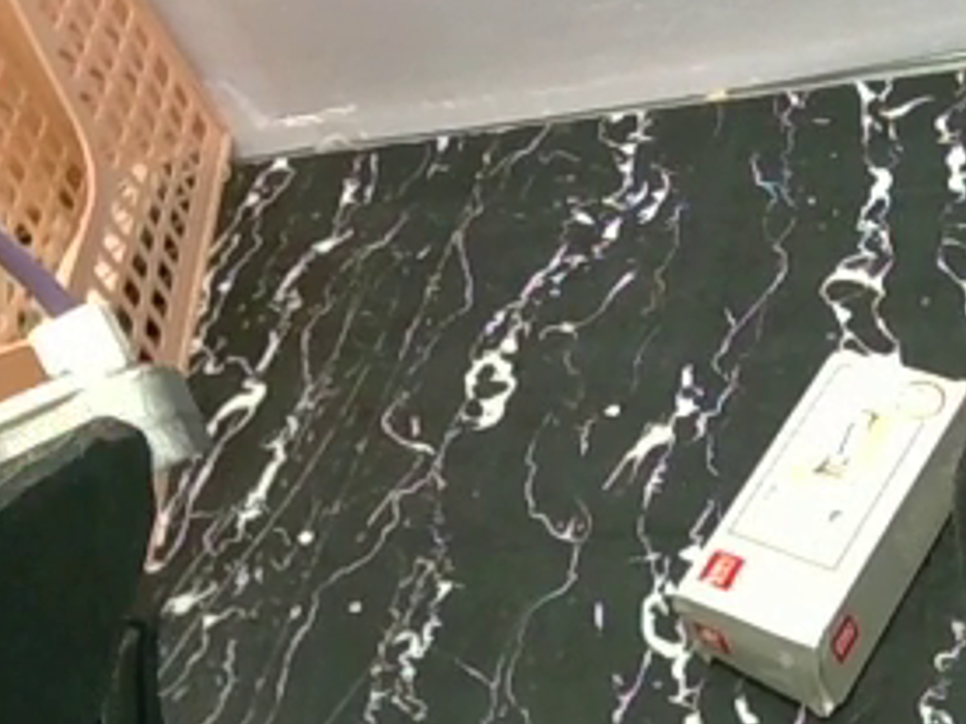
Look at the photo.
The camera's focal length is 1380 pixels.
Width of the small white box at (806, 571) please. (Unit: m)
0.061 m, roughly.
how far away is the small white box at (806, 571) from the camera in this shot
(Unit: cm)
Somewhere near 43.1 cm.
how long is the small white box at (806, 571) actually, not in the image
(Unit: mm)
close to 116 mm
